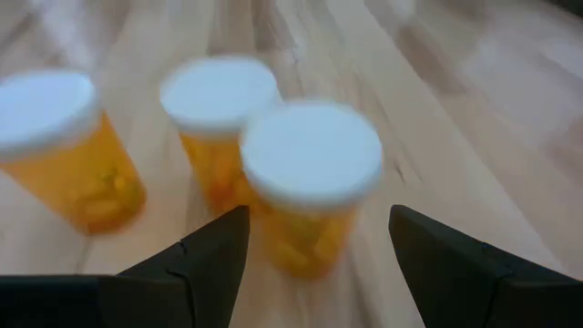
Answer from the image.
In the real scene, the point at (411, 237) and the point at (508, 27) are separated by 334 mm, point to point.
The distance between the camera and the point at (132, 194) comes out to 146 mm.
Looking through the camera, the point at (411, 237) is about 91 mm away.
